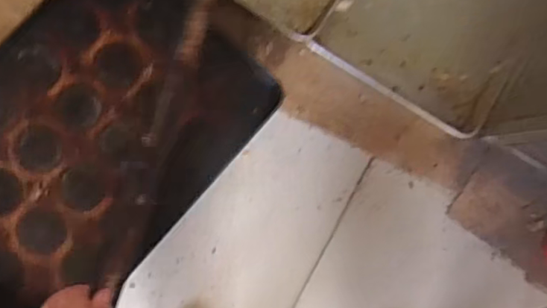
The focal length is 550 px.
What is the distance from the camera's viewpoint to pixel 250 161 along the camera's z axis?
1101mm

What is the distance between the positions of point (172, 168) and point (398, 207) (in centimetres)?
50.5

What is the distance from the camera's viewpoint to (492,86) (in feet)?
3.806

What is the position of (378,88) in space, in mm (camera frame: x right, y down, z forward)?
(204, -131, 1121)

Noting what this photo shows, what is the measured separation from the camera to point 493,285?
3.918ft

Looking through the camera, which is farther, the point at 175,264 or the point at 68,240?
the point at 175,264

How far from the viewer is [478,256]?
3.909 ft

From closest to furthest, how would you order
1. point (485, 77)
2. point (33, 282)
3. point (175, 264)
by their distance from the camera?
point (33, 282)
point (175, 264)
point (485, 77)

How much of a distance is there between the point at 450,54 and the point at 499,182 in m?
0.279

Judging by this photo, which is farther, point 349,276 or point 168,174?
point 349,276

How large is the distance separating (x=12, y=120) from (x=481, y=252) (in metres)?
0.949

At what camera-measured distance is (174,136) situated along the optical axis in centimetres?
87.8

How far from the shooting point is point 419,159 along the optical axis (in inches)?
45.75

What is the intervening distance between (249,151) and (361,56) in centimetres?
29.9

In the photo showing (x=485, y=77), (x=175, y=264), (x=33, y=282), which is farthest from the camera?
(x=485, y=77)

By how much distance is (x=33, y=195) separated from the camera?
865 mm

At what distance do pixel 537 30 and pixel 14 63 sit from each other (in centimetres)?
96.0

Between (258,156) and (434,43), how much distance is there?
0.420m

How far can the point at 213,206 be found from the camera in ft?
3.548

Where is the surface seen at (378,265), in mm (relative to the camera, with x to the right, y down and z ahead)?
(210, 226, 1148)

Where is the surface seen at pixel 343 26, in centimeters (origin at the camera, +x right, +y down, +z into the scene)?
(13.5, -25.3, 110.9)

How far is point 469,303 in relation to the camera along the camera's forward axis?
1.187 metres

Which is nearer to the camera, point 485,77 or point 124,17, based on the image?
point 124,17
